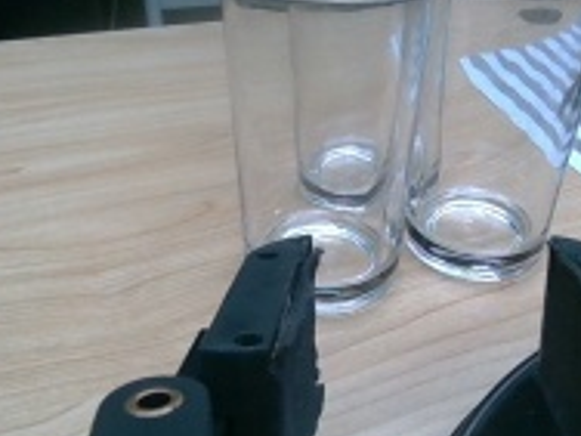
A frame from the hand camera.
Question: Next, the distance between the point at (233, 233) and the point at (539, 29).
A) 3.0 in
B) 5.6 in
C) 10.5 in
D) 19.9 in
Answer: B

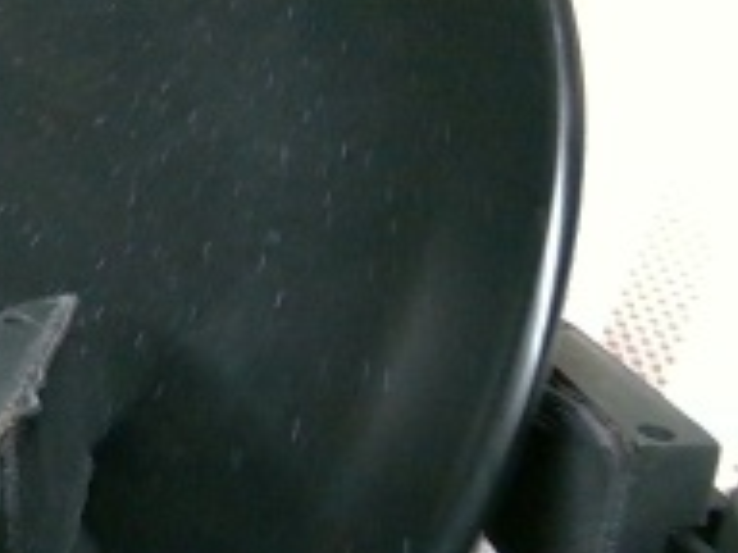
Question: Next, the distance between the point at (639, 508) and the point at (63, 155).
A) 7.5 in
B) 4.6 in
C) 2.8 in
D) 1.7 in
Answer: B

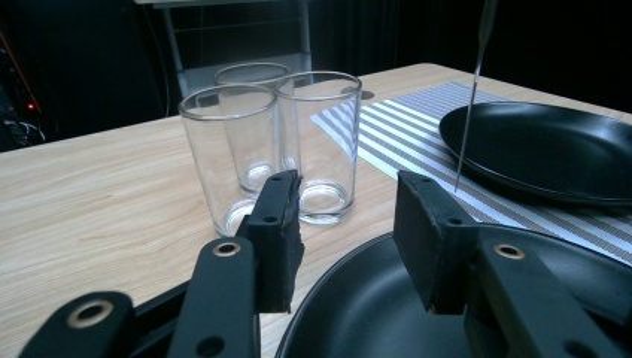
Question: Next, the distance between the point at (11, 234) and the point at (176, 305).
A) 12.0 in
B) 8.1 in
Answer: A

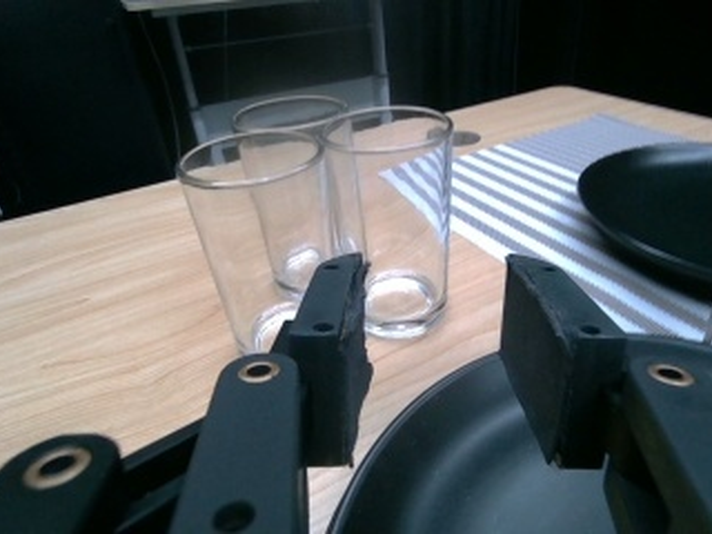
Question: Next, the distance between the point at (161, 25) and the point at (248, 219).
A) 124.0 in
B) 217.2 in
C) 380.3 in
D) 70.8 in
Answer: D

